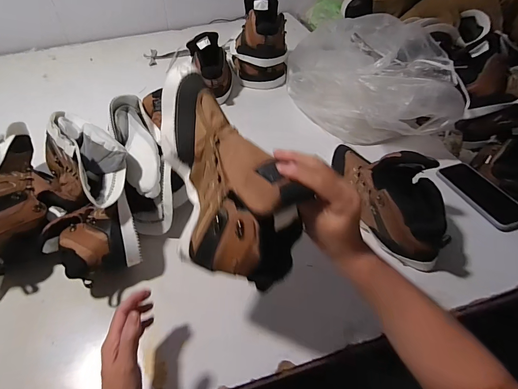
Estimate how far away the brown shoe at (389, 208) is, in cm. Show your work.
Edges: (415, 152), (416, 269)
Real size across the view ≈ 21.8 cm
Size in pixels = √((416 - 415)² + (269 - 152)²) = 117 px
Focal length ≈ 310 px
Distance = focal length · real size / size in pixels = 310 · 21.8 / 117 = 57.8 cm
